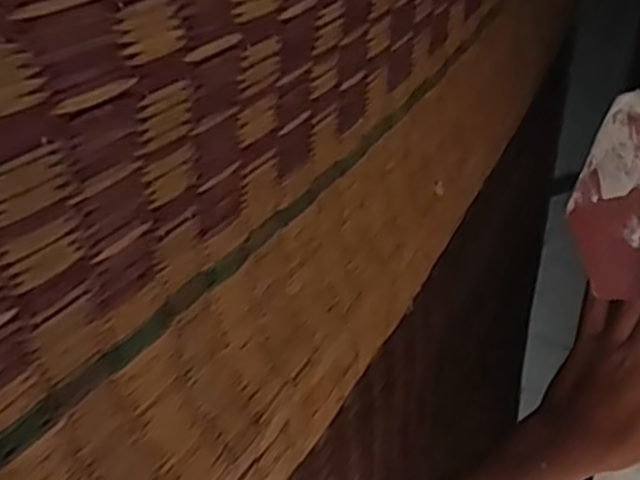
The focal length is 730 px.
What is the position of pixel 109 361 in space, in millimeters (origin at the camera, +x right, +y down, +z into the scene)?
(-43, 27, 170)

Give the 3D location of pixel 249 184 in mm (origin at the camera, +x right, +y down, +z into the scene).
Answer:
(-16, -14, 198)

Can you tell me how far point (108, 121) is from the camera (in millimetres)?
143

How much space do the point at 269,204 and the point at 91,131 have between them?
0.075m

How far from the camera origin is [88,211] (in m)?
0.148

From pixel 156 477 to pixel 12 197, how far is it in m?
0.091

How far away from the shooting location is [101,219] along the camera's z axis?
152 mm

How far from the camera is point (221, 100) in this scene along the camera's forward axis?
0.173 m

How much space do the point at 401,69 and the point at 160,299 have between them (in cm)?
12.7

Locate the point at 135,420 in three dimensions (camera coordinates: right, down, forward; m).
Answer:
(-0.042, 0.044, 0.186)

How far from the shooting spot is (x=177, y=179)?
0.555 ft

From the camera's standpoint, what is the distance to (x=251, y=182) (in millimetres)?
198

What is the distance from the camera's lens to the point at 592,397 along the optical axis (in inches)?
16.92

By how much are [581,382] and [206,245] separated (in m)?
0.331

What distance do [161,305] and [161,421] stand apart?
0.033m

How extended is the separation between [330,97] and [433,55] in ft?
0.265

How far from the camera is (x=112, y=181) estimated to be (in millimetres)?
151

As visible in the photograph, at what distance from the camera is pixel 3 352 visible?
0.142 m
